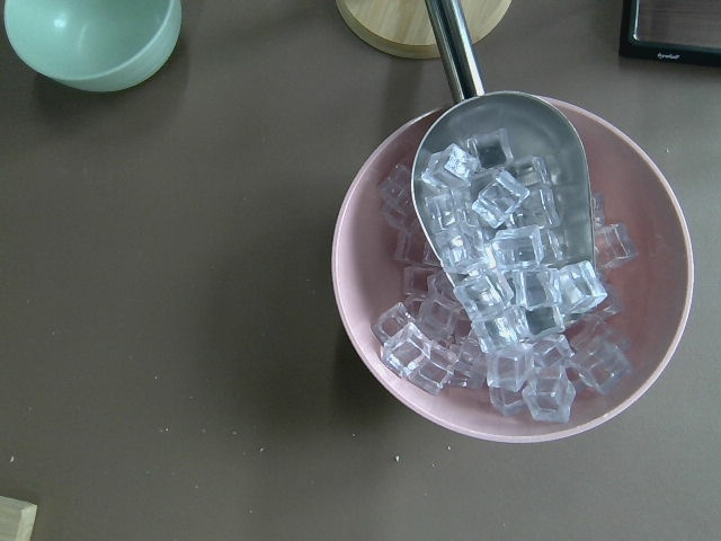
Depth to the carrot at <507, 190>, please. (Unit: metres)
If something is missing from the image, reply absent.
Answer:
absent
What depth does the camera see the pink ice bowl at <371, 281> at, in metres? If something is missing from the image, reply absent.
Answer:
0.347
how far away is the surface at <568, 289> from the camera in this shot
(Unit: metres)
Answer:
0.290
